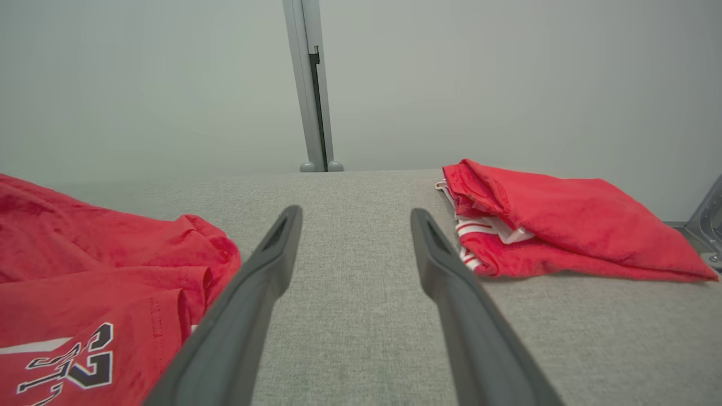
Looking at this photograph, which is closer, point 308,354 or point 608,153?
point 308,354

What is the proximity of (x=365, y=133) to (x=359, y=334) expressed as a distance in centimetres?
53.6

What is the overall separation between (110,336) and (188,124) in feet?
2.071

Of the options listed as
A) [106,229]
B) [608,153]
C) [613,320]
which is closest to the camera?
[613,320]

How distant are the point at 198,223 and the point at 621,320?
341 mm

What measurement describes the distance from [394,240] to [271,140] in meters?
0.517

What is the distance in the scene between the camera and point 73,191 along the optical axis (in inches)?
15.89

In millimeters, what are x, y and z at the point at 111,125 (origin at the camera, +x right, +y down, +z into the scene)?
(-616, -183, 671)

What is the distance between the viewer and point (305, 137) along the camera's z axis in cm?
67.0

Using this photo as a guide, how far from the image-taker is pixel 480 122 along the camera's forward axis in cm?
63.1

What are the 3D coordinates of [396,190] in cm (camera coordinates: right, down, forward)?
(4.6, -1.1, 34.6)

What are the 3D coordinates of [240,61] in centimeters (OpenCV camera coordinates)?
(-25.2, -29.0, 58.1)

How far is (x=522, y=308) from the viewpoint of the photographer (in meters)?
0.197

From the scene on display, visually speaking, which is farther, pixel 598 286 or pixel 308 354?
pixel 598 286

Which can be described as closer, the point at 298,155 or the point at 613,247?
the point at 613,247

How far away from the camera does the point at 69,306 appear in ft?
0.567

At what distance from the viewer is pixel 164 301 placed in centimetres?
16.9

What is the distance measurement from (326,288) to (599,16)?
0.700 meters

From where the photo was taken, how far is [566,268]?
0.699 ft

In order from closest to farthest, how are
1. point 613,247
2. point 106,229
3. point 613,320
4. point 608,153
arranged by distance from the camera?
point 613,320 < point 613,247 < point 106,229 < point 608,153

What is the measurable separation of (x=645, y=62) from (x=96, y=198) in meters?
1.009

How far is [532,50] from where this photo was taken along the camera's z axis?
0.545 metres

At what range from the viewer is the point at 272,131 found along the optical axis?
0.663 metres
